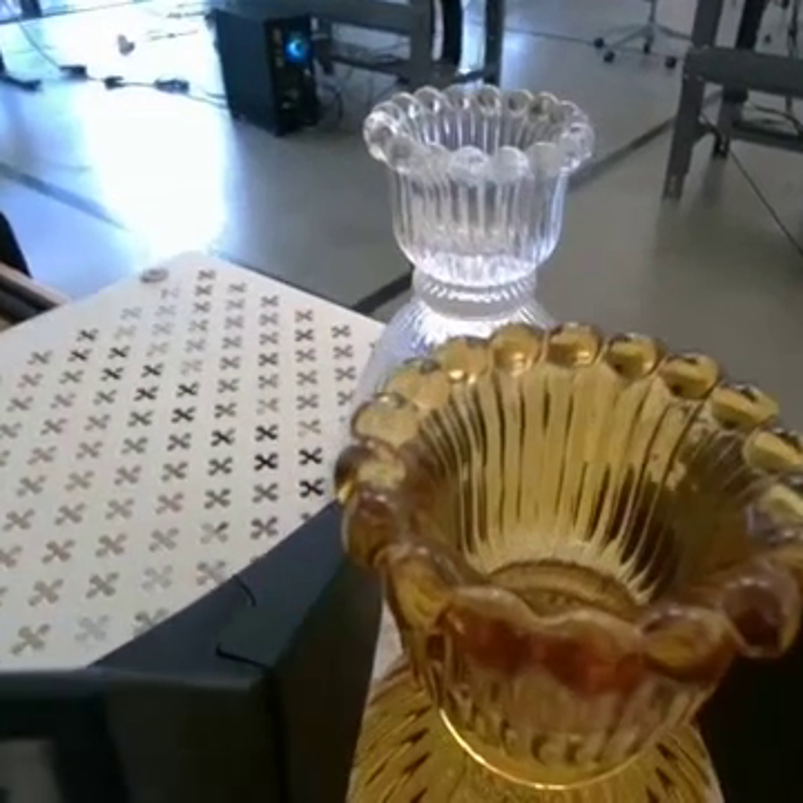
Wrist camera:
Relative to the camera, the gold candle stick holder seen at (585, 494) sits at a depth of 7.9 cm.
Seen from the wrist camera, the gold candle stick holder is offset from the fingertips by 0.3 cm right.
In image space, the end effector points at the gold candle stick holder after moving up.
